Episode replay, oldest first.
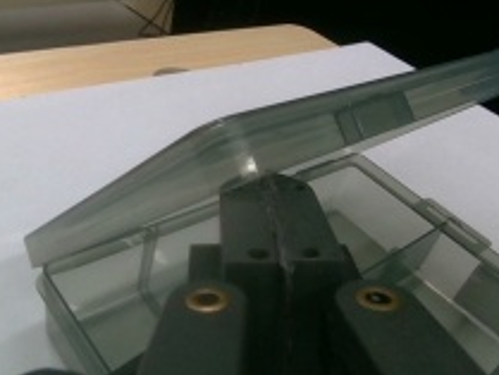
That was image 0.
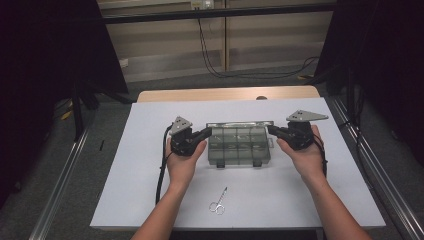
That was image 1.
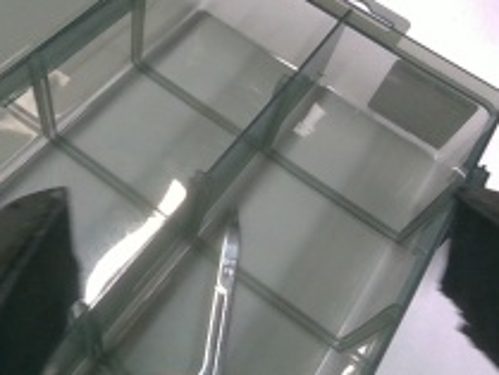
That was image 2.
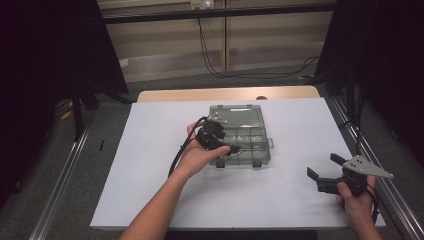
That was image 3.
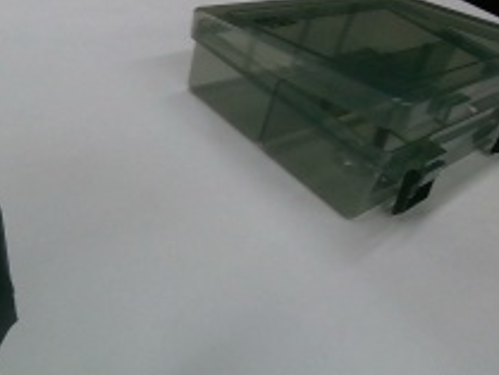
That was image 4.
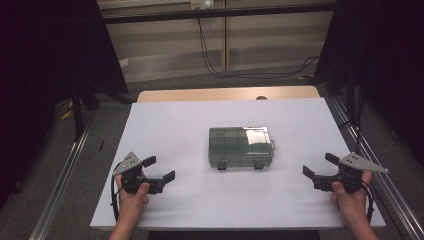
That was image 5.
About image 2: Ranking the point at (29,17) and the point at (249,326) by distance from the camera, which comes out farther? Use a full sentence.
Ranking the point at (29,17) and the point at (249,326) by depth, the farther comes out as the point at (29,17).
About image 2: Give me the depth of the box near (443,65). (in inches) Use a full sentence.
The box near (443,65) sits 7.7 in from the camera.
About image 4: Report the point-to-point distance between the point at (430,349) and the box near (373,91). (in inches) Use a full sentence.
The distance of the point at (430,349) from the box near (373,91) is about 4.1 in.
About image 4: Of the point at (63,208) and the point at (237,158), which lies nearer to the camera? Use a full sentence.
Between the point at (63,208) and the point at (237,158), the lens is nearest to the point at (63,208).
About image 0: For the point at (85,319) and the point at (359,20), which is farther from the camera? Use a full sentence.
Of the pair the point at (85,319) and the point at (359,20), the one farther out is the point at (359,20).
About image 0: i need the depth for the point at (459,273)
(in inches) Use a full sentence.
The point at (459,273) has a depth from the camera of 11.1 in.
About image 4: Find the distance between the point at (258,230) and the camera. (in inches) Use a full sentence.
From the lens, the point at (258,230) is about 8.9 in away.
